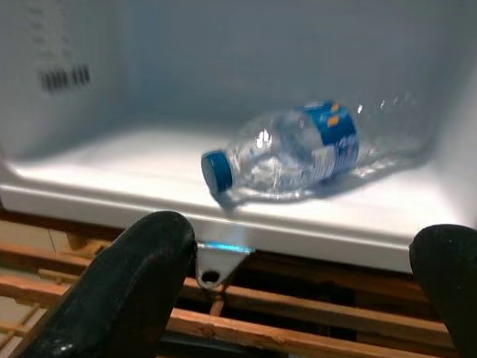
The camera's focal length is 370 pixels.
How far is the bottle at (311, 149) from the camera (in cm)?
26.8
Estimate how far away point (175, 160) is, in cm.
31.7
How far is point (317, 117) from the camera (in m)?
0.26
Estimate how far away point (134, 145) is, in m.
0.34
